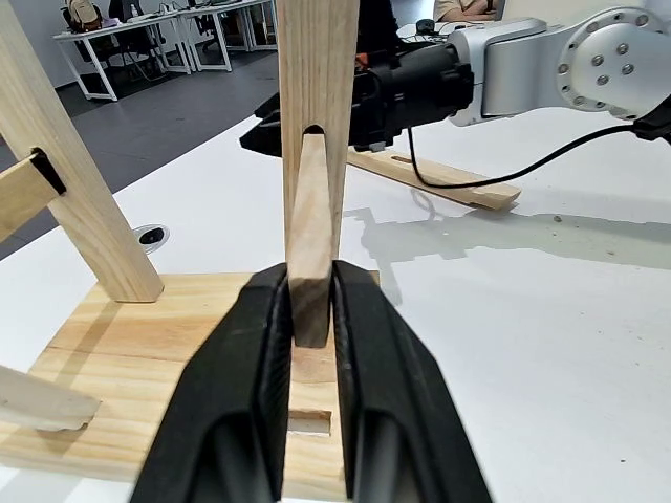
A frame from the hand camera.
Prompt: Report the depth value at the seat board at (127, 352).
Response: 9.2 in

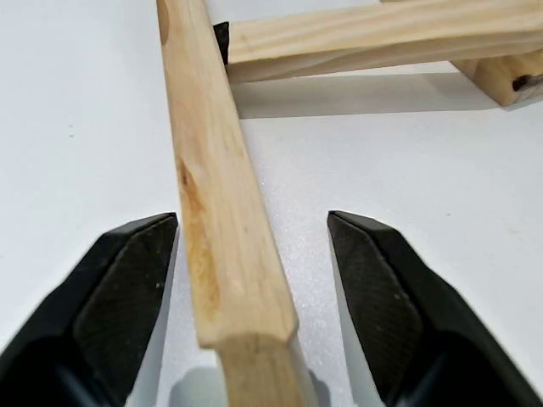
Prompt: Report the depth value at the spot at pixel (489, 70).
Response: 5.6 in

